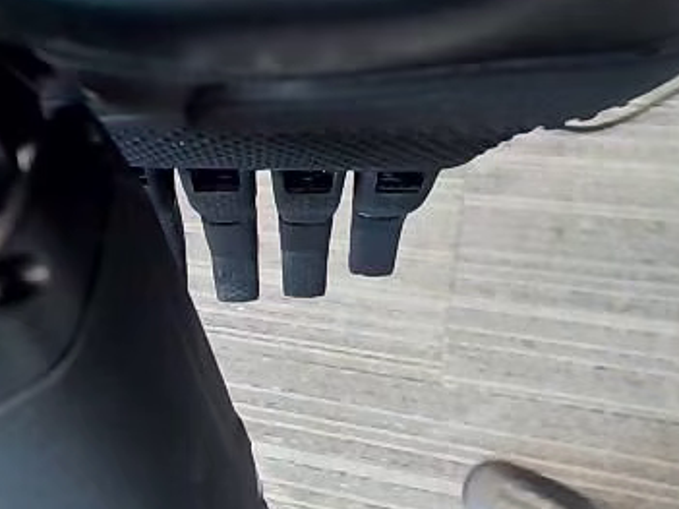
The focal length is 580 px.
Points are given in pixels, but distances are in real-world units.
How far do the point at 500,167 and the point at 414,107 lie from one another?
0.677m

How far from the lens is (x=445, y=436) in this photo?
0.669m

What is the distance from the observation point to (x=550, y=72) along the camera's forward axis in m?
0.064

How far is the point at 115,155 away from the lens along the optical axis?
0.060m

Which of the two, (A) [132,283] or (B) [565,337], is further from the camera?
(B) [565,337]

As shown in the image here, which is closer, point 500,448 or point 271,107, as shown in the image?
point 271,107

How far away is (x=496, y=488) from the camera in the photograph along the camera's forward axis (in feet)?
2.068

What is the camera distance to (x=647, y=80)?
0.069m

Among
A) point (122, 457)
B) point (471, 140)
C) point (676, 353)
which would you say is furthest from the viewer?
point (676, 353)

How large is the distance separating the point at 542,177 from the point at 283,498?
0.481m

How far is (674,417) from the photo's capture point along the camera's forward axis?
25.22 inches

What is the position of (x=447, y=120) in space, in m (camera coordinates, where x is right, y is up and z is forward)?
(0.013, 0.016, 0.071)

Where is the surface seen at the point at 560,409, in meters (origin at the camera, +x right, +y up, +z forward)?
(0.234, -0.166, 0.657)

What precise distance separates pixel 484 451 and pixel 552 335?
0.484 feet

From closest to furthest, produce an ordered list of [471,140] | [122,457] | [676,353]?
[122,457] → [471,140] → [676,353]

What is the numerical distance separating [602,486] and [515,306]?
20.0 centimetres

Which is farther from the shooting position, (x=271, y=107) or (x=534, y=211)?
(x=534, y=211)

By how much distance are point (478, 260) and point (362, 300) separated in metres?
0.143

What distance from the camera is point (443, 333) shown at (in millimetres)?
689

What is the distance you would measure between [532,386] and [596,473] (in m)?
0.103

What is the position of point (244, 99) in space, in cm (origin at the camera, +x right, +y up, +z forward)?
(-1.1, 1.7, 6.4)

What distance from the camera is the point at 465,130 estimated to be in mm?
75

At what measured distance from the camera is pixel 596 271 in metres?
0.678
